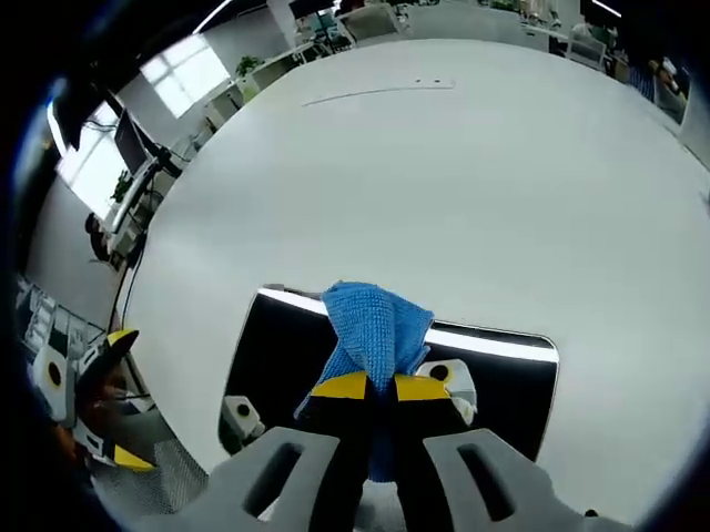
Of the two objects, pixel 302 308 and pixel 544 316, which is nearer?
pixel 544 316

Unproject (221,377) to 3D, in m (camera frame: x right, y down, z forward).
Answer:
(-0.136, 0.100, 0.166)

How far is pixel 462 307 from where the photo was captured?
0.457ft

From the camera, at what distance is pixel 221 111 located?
118.09 inches

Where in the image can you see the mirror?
[291, 351]

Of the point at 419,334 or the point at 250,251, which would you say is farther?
the point at 250,251

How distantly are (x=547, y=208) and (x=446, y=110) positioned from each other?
0.19 meters

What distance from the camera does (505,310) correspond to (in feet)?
0.42

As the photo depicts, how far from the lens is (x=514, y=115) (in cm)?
21.3

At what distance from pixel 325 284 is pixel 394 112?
0.26m

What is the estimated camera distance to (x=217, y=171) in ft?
1.20

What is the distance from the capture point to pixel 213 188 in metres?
0.33

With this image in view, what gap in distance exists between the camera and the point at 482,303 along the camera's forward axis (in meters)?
0.14

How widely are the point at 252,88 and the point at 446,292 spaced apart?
13.073 feet

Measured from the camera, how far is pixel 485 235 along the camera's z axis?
15.6cm

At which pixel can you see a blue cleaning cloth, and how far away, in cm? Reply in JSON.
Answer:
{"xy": [374, 324], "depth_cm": 10.5}

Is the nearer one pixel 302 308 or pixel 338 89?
pixel 302 308

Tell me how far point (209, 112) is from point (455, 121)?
5.02m

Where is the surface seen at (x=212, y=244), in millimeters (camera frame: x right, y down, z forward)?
(-203, -32, 252)
